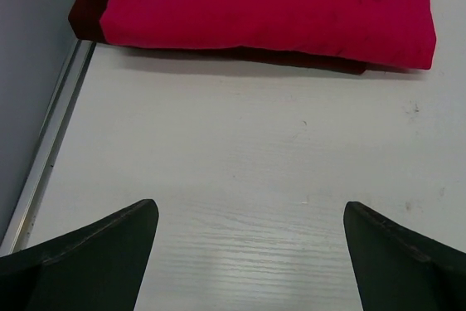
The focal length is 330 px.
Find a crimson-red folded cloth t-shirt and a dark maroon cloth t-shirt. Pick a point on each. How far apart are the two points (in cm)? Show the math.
Crimson-red folded cloth t-shirt: pixel (265, 4), depth ≈ 24.3 cm
Dark maroon cloth t-shirt: pixel (84, 12), depth ≈ 27.1 cm
Offset across the image ≈ 15.3 cm
Depth offset = 27.1 - 24.3 = 2.8 cm
Straight-line distance = √(offset across the image² + depth offset²) = √(15.3² + 2.8²) = 15.6 cm
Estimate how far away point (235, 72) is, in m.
0.286
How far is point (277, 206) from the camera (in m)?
0.243
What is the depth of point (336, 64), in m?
0.282
